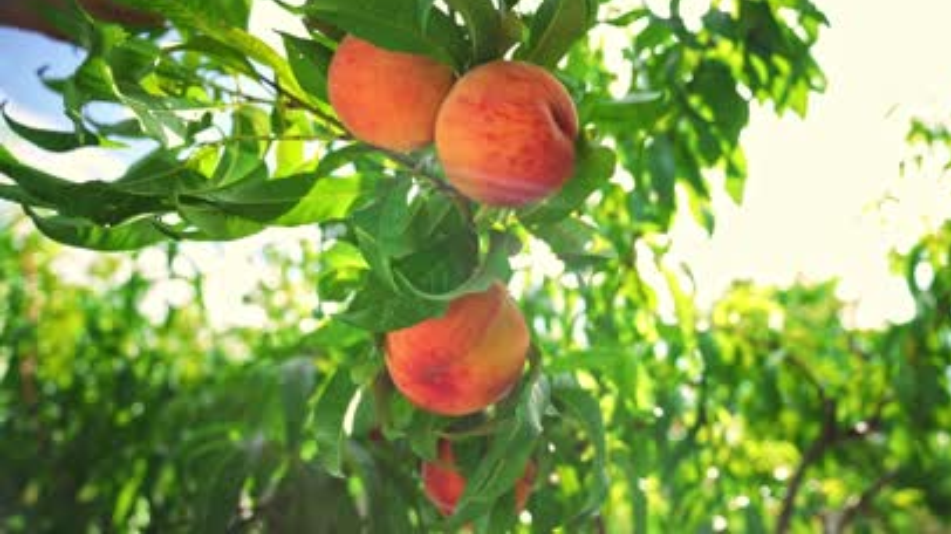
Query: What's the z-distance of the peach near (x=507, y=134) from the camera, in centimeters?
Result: 78.2
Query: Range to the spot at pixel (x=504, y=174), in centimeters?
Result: 79.0
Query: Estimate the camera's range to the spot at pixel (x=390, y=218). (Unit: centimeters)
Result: 79.5
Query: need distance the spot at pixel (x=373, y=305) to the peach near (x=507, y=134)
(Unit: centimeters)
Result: 11.4
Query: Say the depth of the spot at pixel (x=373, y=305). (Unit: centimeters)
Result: 80.8
